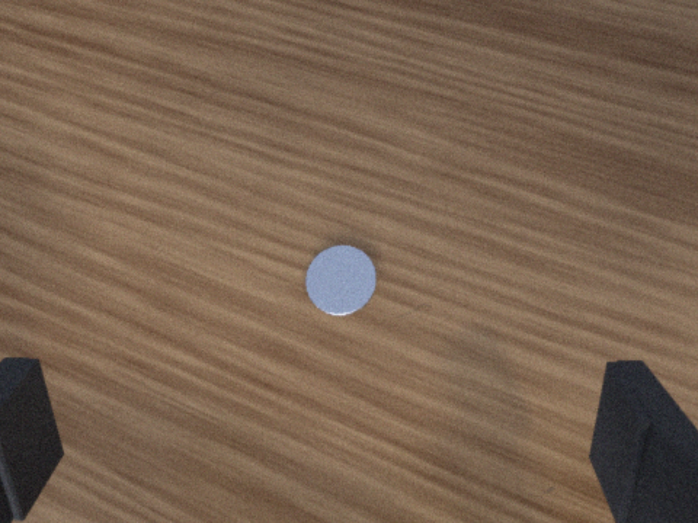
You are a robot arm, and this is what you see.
Estimate depth: the coin at column 341, row 281. Give it in cm. Round it. Tell me briefly.
Answer:
About 17cm from the camera.
What's the distance to the point at column 288, row 79 from the camera position (cm)? Round it. Tell me briefly.
Answer:
The point at column 288, row 79 sits about 20cm away.
Estimate how far the point at column 378, row 288 lies from the coin at column 341, row 281 in the physical scene. Give it in cm. Round it. Tell me briefly.
Answer:
Around 1cm.
Camera-wise, the point at column 316, row 302 or the point at column 71, row 31, which is closer? Tell me briefly.
Answer:
Going with the point at column 316, row 302.
Along the optical axis, what's the offset from the point at column 527, row 295 to the point at column 162, row 182 (cm)? Round it. Tell me briefly.
Answer:
About 3cm further away.
Give me the range from the camera to the point at column 378, row 288. Give it in cm. Round it. Tell me briefly.
Answer:
Estimated at 17cm.
